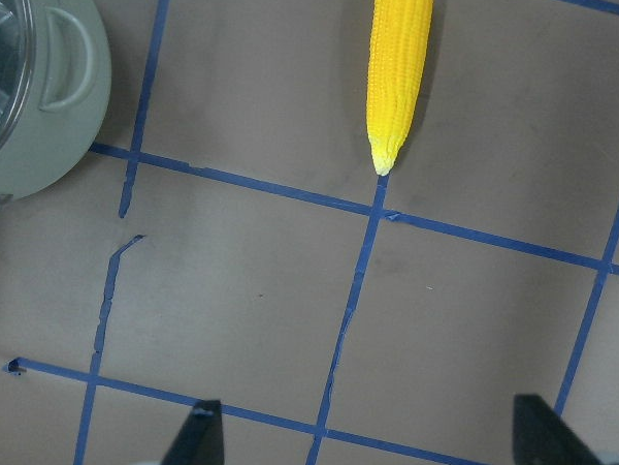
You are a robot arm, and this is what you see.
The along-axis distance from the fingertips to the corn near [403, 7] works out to 0.271 meters.
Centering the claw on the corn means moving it 0.049 meters right and 0.225 meters up.
